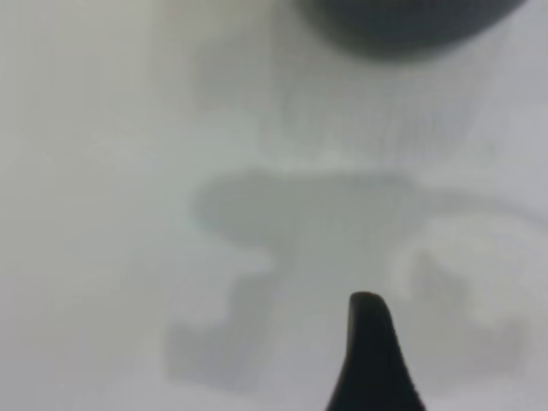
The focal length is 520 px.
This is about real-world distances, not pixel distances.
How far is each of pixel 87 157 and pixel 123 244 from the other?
0.045m

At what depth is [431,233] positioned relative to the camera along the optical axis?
0.805ft

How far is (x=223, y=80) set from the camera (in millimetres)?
246

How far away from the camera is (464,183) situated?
0.244 meters

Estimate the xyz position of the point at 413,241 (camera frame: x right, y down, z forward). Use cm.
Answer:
(6.3, 1.4, 24.6)

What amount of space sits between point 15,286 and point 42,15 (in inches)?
5.06

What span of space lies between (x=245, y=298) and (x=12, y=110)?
141mm

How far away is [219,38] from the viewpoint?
246mm

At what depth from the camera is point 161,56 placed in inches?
9.71

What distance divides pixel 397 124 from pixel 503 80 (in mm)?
50

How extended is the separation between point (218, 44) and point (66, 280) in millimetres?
133

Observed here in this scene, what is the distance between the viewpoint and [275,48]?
24.5cm

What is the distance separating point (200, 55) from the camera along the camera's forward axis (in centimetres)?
24.6

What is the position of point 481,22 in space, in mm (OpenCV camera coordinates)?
(92, -87, 242)

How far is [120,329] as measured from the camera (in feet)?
0.831

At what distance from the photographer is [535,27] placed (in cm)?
24.2

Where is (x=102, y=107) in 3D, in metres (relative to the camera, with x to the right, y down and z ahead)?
(-0.083, -0.049, 0.248)

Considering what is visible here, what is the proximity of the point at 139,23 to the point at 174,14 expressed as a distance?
0.056 ft
